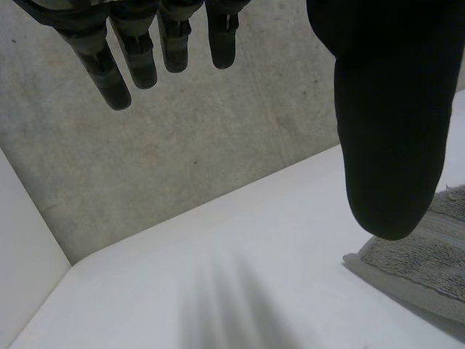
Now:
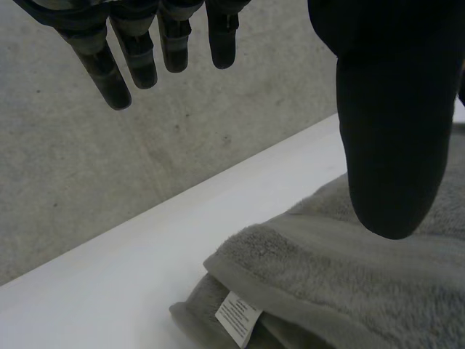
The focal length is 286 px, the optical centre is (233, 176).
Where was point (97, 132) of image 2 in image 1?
[232, 98]
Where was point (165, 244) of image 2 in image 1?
[305, 205]
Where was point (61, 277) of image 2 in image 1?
[206, 224]
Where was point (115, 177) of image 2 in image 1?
[245, 141]
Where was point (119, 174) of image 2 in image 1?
[249, 138]
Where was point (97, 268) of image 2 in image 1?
[240, 220]
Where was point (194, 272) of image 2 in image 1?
[350, 233]
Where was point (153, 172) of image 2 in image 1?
[279, 138]
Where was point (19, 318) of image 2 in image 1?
[184, 251]
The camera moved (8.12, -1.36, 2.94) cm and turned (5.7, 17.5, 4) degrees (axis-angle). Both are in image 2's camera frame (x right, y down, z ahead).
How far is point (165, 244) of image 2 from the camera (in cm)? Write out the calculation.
In image 1: (305, 205)
Lens distortion: small
With the camera's turn undone = (305, 205) rotated by (-5.7, -17.5, -4) degrees = (219, 231)
Disparity in x = 219 - 165 = 54 px
Pixels from centre = 219 - 233 = -14 px
Depth = (focal length · move right - pixels from centre · move ahead) / disparity = (286 · 8.12 - (-14) · 2.94) / 54 = (2322.32 - (-41.16)) / 54 = 2363.48 / 54 = 43.8 cm
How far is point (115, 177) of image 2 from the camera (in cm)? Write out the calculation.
In image 1: (245, 141)
Lens distortion: small
With the camera's turn undone = (245, 141) rotated by (-5.7, -17.5, -4) degrees = (155, 171)
Disparity in x = 155 - 115 = 40 px
Pixels from centre = 155 - 233 = -78 px
Depth = (focal length · move right - pixels from centre · move ahead) / disparity = (286 · 8.12 - (-78) · 2.94) / 40 = (2322.32 - (-229.32)) / 40 = 2551.64 / 40 = 63.8 cm
